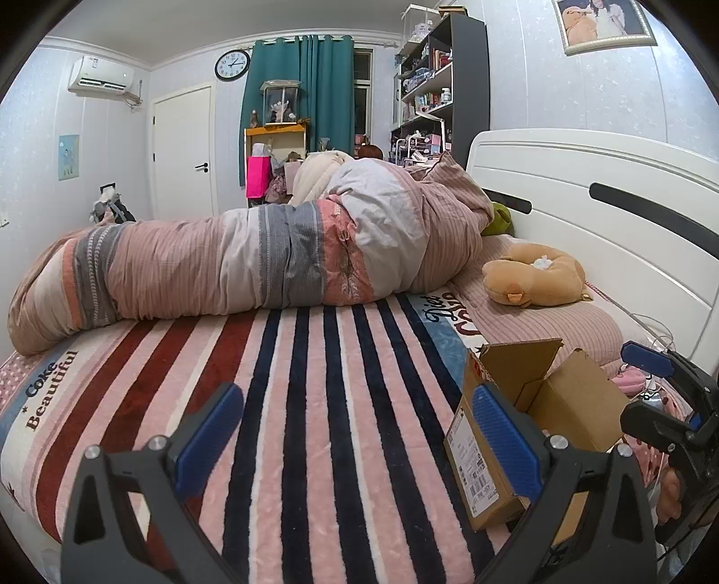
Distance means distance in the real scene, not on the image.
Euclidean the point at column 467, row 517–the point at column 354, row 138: 306.7 centimetres
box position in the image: column 556, row 396
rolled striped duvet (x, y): column 270, row 264
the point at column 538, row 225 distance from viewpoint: 85.9 centimetres
